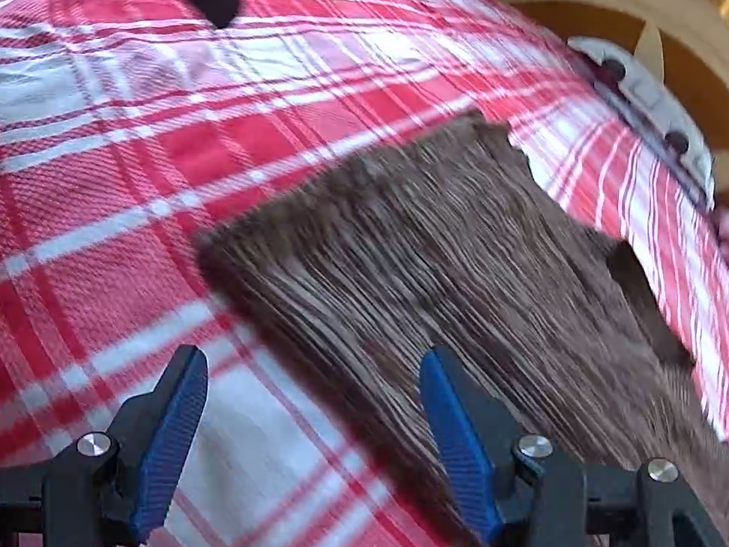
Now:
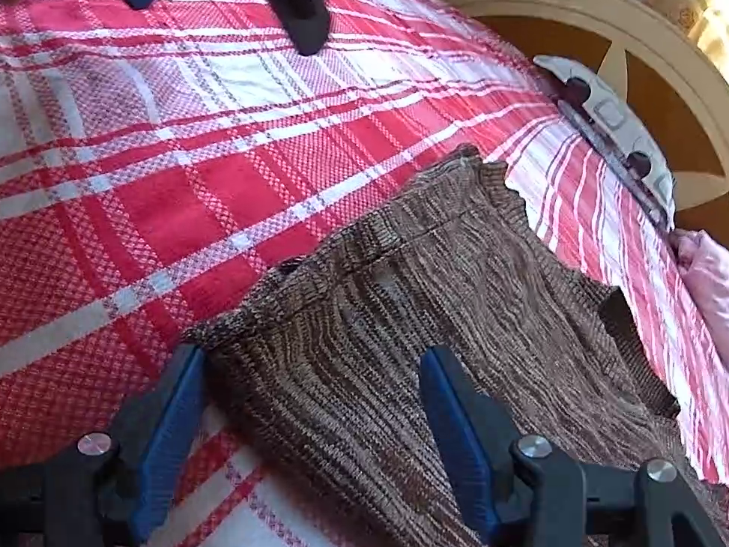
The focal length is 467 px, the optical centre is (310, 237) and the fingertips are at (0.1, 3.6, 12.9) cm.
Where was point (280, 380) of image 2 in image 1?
[272, 270]
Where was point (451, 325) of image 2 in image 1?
[435, 245]
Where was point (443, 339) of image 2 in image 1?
[426, 254]
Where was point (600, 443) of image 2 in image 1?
[594, 372]
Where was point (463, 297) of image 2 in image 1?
[450, 225]
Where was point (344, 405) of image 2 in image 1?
[332, 296]
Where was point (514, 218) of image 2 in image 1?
[515, 171]
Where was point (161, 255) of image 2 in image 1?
[191, 181]
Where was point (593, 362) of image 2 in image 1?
[594, 302]
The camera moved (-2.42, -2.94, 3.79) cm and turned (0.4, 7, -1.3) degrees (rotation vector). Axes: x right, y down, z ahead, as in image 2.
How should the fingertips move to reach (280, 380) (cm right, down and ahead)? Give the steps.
Match in image 1: (272, 270)
Lens distortion: small
With the camera's turn undone = (272, 270) rotated by (-0.4, -7, 1.3) degrees = (213, 272)
Parallax in y = 272 - 380 = -108 px
Pixels from centre = 272 - 237 = 35 px
Depth = (focal length * move down - pixels from centre * move ahead) / parallax = (467 * (-2.94) - 35 * 3.79) / (-108) = (-1372.98 - 132.65) / (-108) = -1505.63 / (-108) = 13.9 cm
Right of the camera = (x - centre x) * depth / focal length = (280 - 310) * 13.9 / 467 = -0.9 cm
Down from the camera = (y - centre y) * depth / focal length = (380 - 237) * 13.9 / 467 = 4.3 cm
From the fingertips = (right, down, depth) - fingertips = (-0.9, 4.3, 13.9) - (0.1, 3.6, 12.9) = (-1.0, 0.7, 1.0) cm
Is that point where the fingertips would close? maybe
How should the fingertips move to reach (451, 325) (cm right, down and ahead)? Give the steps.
Match in image 1: (435, 245)
Lens distortion: small
With the camera's turn undone = (435, 245) rotated by (-0.4, -7, 1.3) degrees = (375, 250)
Parallax in x = 375 - 451 = -76 px
Pixels from centre = 375 - 310 = 65 px
Depth = (focal length * move right - pixels from centre * move ahead) / parallax = (467 * (-2.42) - 65 * 3.79) / (-76) = (-1130.14 - 246.35) / (-76) = -1376.49 / (-76) = 18.1 cm
Right of the camera: about 5.8 cm
Down from the camera: about 3.6 cm
From the fingertips = (right, down, depth) - fingertips = (5.8, 3.6, 18.1) - (0.1, 3.6, 12.9) = (5.7, 0.0, 5.2) cm
Is that point where the fingertips would close? no
